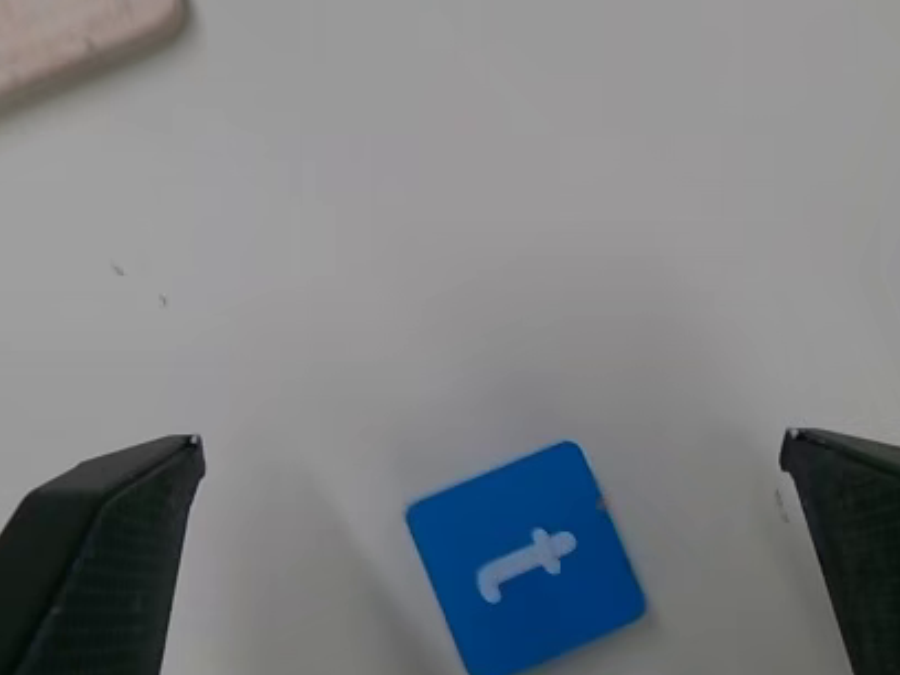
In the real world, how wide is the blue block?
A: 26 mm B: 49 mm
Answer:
A
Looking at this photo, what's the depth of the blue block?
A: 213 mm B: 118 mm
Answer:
B
